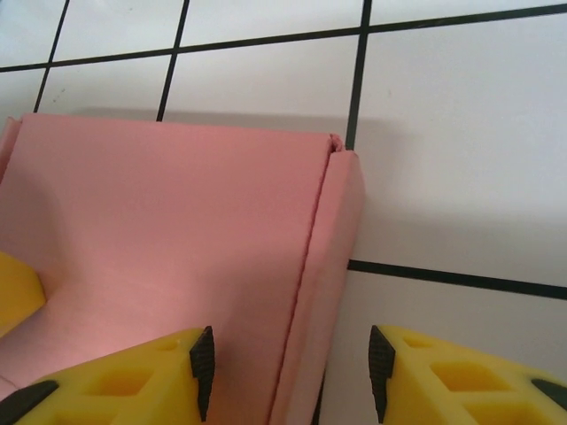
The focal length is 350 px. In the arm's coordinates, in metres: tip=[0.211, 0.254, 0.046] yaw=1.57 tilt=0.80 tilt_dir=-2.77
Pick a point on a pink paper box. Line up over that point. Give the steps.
Pink paper box: pixel (158, 229)
Spot straight below the gripper: (291, 345)
Gap right in the image: about -0.045 m
Gap up in the image: about 0.036 m
Image right, in the arm's axes = (cos(yaw), sin(yaw)) = (cos(1.57), sin(1.57)) = (0.001, 1.000)
Image up, in the arm's axes = (-sin(yaw), cos(yaw)) = (-1.000, 0.001)
Move = gap right * image right + gap up * image up = -0.045 * (0.001, 1.000) + 0.036 * (-1.000, 0.001) = (-0.036, -0.045) m
New position = tip + move = (0.211, 0.254) + (-0.036, -0.045) = (0.175, 0.209) m
Distance to move = sqrt((-0.036)^2 + (-0.045)^2) = 0.058 m
Lined up before the move (within 0.02 m)? 0.058 >= 0.02, so no
